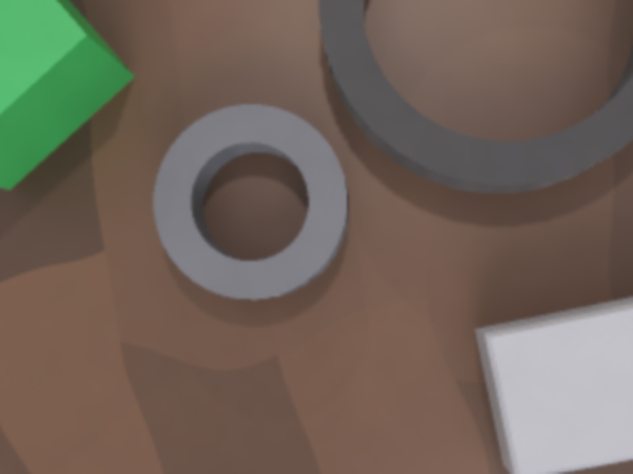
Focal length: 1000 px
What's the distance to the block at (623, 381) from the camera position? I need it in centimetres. About 25.1 centimetres.
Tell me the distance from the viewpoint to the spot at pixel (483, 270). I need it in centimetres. The depth is 28.3 centimetres.
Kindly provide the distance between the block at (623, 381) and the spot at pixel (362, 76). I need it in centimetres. approx 10.3 centimetres
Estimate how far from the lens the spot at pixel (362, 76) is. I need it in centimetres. About 26.4 centimetres.
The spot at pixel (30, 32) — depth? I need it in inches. Roughly 9.7 inches.
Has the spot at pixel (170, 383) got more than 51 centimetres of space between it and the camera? no
